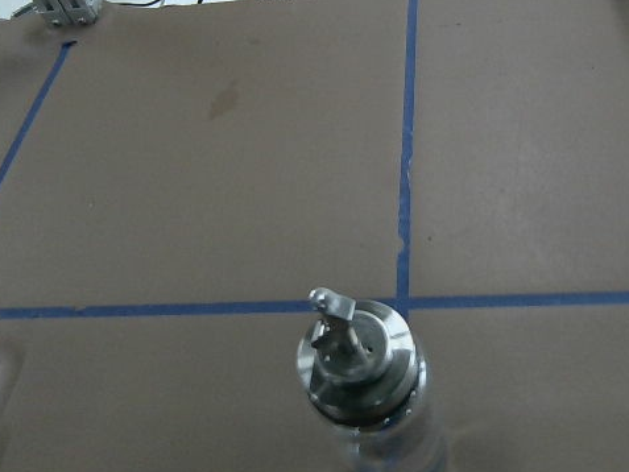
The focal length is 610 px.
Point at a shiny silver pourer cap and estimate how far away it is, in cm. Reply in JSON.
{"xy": [359, 356], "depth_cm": 25.5}
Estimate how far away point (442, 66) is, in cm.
60.3
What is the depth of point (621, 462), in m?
0.373
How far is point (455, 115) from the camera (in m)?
0.562
